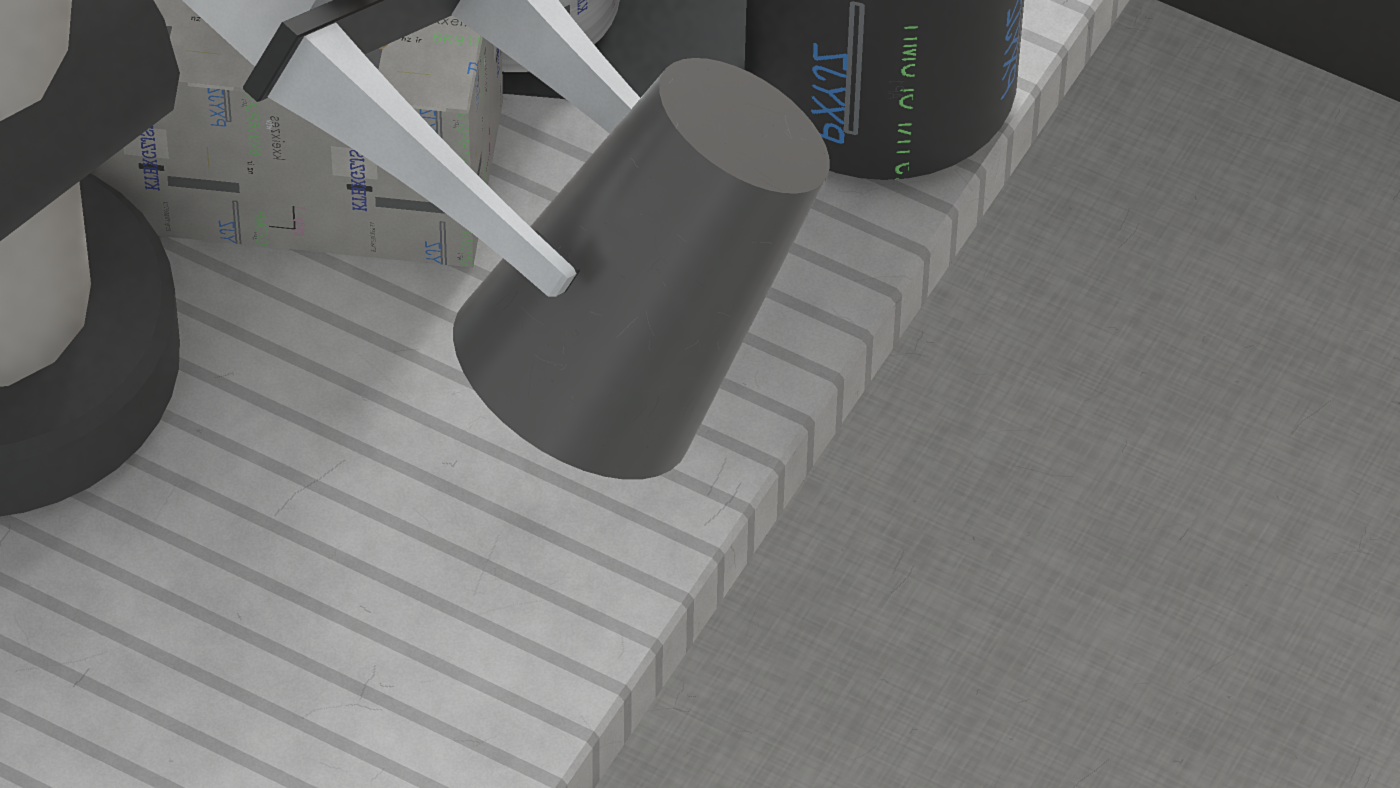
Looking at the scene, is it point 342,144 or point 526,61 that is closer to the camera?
point 526,61

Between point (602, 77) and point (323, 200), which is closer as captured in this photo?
point (602, 77)

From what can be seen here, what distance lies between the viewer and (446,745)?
1.78 metres

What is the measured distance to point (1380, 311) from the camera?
285.7 cm

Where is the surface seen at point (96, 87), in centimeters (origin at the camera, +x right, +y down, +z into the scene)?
(-17.8, -9.0, 173.3)

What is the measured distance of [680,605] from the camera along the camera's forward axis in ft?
5.95

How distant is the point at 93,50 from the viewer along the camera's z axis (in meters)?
1.73

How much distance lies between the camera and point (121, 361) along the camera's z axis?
71.75 inches

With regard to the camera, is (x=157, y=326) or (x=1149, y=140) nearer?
(x=157, y=326)

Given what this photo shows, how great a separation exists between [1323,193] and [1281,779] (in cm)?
34.7

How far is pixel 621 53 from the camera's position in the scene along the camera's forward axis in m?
1.94

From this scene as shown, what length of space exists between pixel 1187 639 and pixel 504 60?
89.3 centimetres

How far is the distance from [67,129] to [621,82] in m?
0.26

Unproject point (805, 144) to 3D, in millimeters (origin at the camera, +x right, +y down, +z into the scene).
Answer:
(26, -63, 1477)

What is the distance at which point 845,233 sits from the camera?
6.237ft

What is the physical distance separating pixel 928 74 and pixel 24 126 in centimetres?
30.8

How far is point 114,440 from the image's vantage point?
71.83 inches

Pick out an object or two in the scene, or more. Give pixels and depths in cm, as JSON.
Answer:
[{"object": "cup", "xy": [648, 273], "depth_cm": 146.5}]
